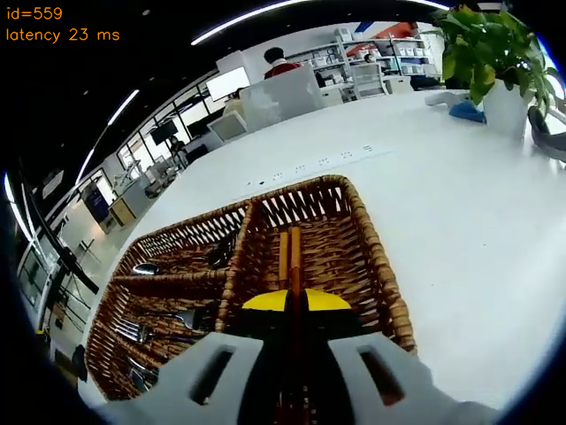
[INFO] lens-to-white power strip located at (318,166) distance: 0.31 meters.
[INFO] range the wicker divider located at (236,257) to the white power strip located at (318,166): 0.22 meters.
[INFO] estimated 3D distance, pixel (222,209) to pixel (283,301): 0.13 meters.
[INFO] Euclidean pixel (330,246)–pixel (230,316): 0.10 meters.
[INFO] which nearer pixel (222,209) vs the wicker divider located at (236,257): The wicker divider located at (236,257).
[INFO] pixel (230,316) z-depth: 0.10 meters.
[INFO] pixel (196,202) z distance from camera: 0.38 meters.
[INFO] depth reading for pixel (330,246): 0.16 meters.
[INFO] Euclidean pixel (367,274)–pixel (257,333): 0.09 meters.
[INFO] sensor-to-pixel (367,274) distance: 0.13 meters.
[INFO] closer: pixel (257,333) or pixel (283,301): Pixel (257,333).
